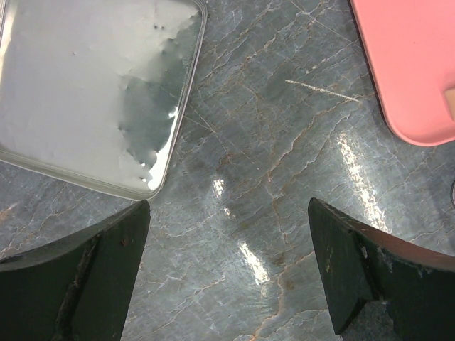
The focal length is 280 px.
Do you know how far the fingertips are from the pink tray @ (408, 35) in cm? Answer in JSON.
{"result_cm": 21.1}

